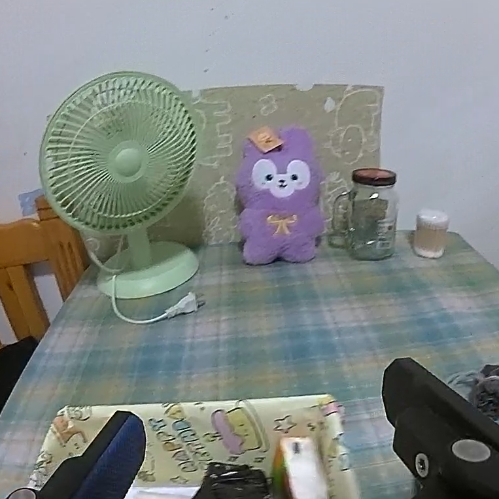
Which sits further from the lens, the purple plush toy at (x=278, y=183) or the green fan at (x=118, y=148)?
The purple plush toy is more distant.
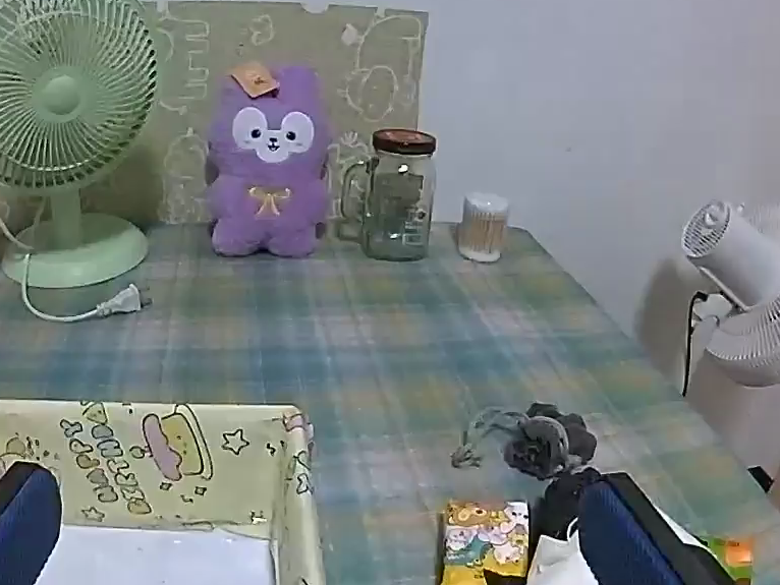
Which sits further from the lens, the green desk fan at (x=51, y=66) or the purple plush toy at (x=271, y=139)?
The purple plush toy is more distant.
